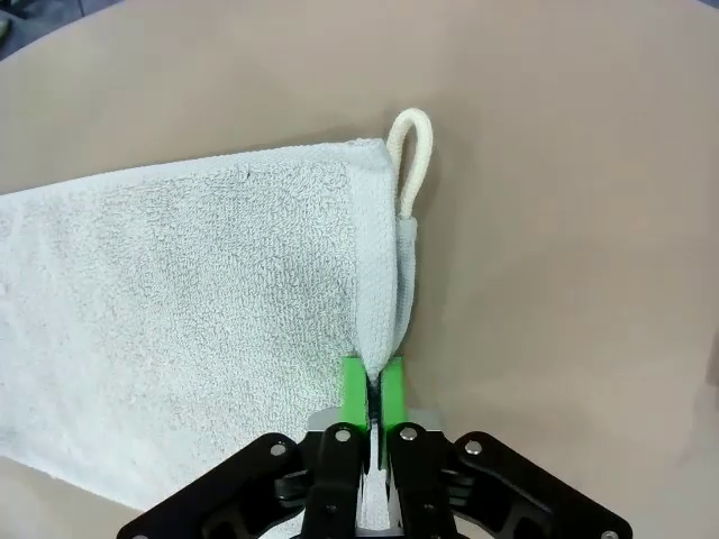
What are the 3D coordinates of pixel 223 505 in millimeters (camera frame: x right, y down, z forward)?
(-32, 52, 80)

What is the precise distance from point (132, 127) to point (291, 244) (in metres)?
0.09

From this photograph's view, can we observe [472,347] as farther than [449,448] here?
Yes

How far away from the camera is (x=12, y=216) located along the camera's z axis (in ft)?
0.55

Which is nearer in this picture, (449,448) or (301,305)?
(449,448)

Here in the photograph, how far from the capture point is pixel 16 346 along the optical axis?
187 millimetres

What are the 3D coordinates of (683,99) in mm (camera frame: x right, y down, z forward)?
(131, -73, 116)

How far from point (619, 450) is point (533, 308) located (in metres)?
0.09

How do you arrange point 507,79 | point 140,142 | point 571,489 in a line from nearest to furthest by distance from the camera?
point 571,489 → point 507,79 → point 140,142

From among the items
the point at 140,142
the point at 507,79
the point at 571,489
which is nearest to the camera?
the point at 571,489

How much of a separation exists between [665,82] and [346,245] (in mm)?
144

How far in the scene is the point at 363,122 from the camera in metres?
0.14

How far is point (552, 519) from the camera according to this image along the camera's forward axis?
74 mm

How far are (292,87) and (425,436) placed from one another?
4.91 inches

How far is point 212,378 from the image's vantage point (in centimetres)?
16.1

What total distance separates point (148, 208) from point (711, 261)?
24.2 centimetres

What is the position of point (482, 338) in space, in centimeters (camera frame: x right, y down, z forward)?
(4.7, 2.3, 15.1)

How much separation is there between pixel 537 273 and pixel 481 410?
0.201 feet

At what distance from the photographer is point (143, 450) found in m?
0.19

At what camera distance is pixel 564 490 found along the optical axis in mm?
79

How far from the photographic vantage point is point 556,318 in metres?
0.14

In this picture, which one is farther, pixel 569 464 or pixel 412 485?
pixel 569 464

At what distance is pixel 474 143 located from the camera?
134 millimetres
